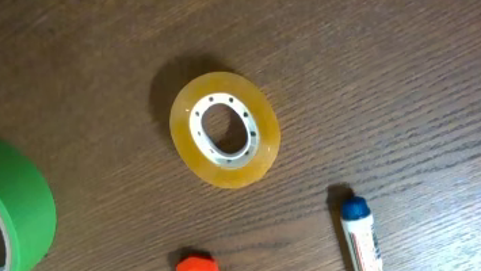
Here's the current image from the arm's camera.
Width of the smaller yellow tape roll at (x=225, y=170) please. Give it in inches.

2.0

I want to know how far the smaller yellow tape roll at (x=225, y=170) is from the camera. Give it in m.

0.224

